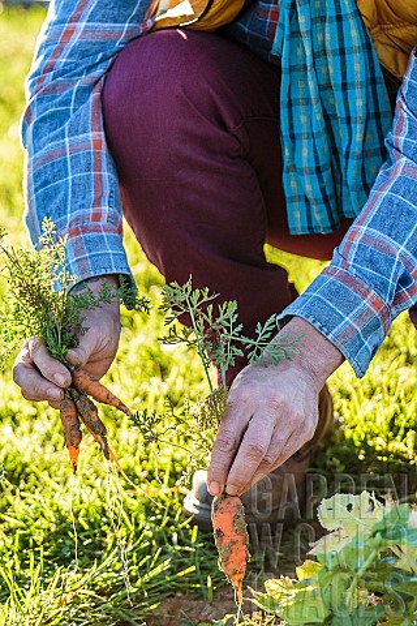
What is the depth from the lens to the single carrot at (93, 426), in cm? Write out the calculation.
Opposite edges: (71, 388), (109, 457)
Real span across the view: about 7.8 cm
Span in the image = sqrt((109 - 71)^2 + (457 - 388)^2) = 79 px
Focal length: about 1920 px
Depth = focal length * real span / span in the image = 1920 * 7.8 / 79 = 189.6 cm
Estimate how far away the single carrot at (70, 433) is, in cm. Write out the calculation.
Opposite edges: (64, 396), (77, 465)
Real span across the view: about 6.9 cm
Span in the image = sqrt((77 - 64)^2 + (465 - 396)^2) = 70 px
Depth = focal length * real span / span in the image = 1920 * 6.9 / 70 = 189.3 cm
